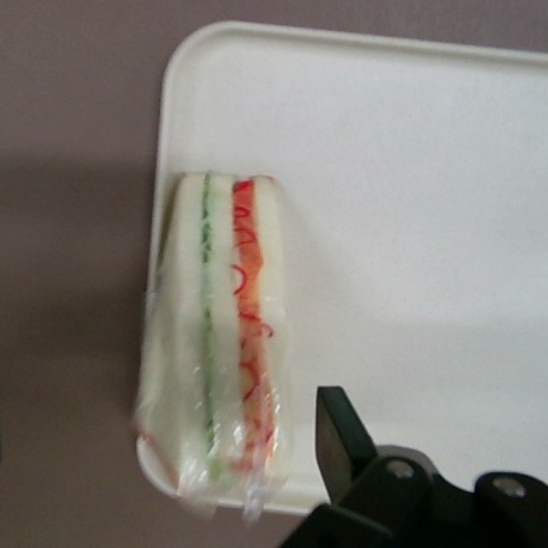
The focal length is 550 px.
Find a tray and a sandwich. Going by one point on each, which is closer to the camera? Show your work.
Tray: at (450, 239), depth: about 29.8 cm
Sandwich: at (218, 337), depth: about 23.6 cm
Comparison: 23.6 < 29.8
Closer: sandwich
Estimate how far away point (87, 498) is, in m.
0.34
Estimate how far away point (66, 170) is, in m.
0.30
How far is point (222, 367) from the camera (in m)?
0.23
